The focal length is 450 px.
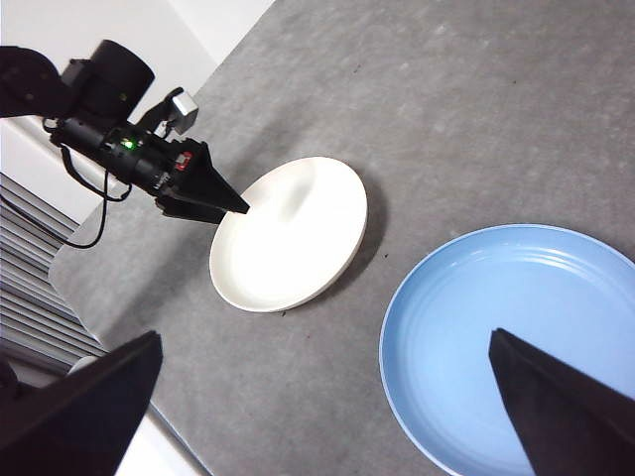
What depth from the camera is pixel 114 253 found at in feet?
2.18

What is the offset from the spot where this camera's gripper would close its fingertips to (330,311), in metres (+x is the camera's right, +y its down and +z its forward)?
(0.004, 0.044, 0.311)

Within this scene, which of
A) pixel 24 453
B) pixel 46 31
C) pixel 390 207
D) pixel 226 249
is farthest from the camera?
pixel 46 31

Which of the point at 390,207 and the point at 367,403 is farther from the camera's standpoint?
the point at 390,207

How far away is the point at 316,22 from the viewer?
29.97 inches

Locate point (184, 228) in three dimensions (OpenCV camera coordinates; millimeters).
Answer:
(-195, -11, 618)

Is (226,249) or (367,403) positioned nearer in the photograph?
(367,403)

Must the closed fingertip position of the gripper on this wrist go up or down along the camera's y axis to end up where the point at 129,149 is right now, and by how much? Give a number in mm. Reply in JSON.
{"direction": "up", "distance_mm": 108}

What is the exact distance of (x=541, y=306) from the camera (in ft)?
1.13

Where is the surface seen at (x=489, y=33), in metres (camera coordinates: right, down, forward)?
(0.199, -0.247, 0.545)

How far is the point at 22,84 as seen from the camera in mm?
354

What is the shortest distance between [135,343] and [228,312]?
395mm

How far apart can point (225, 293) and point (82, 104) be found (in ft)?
0.73

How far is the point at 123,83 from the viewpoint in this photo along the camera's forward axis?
1.322ft

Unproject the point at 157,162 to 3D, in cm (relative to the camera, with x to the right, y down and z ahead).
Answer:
(-15.4, -6.8, 41.0)

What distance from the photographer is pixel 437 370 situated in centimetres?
35.2

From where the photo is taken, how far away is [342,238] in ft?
1.52

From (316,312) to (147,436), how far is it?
215 mm

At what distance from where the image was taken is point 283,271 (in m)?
0.48

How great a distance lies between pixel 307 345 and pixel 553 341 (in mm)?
210

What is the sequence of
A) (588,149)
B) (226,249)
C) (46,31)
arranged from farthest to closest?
(46,31) > (226,249) > (588,149)

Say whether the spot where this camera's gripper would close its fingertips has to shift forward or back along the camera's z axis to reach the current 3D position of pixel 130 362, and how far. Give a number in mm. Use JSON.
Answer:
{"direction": "back", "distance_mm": 18}

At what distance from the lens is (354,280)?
0.44m

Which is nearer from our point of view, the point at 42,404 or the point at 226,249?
the point at 42,404

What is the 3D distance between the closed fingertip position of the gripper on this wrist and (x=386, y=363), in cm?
25.3

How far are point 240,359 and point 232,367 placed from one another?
0.01 meters

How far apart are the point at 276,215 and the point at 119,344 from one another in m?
0.25
